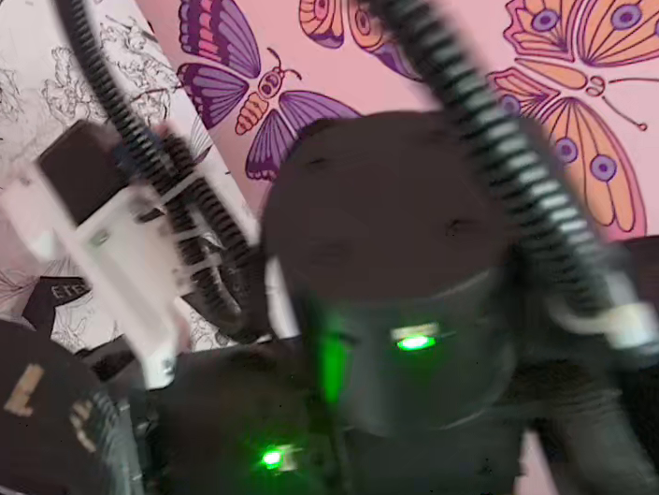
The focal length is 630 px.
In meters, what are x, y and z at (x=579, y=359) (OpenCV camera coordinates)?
(0.053, 0.023, 0.176)

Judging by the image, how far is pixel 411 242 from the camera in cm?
15.4

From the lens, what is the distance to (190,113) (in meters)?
0.710

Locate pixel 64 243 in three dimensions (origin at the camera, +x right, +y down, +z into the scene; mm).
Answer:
(-96, 0, 216)

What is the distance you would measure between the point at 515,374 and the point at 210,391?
0.298 ft

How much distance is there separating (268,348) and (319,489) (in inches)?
1.72

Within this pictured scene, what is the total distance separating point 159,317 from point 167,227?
0.031 meters

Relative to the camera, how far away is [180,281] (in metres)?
0.231

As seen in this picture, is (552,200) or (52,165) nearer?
(552,200)

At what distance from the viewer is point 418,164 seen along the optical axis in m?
0.171

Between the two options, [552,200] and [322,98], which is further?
[322,98]

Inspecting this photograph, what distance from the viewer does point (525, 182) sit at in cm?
12.6

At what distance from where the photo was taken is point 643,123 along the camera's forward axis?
66.8cm

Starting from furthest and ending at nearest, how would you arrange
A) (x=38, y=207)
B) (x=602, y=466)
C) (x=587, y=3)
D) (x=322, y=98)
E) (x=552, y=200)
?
(x=322, y=98), (x=587, y=3), (x=38, y=207), (x=602, y=466), (x=552, y=200)

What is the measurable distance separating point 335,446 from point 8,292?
0.281 m

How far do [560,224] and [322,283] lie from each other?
4.7 centimetres

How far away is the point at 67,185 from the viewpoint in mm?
215

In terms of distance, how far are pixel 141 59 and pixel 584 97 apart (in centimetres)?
43.2

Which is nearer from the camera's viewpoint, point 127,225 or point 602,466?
point 602,466

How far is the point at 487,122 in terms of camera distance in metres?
0.118

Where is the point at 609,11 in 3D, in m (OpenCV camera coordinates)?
(0.234, -0.200, 0.653)

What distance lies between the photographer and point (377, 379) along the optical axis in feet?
0.524

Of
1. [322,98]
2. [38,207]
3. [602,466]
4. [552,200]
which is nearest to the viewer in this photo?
[552,200]
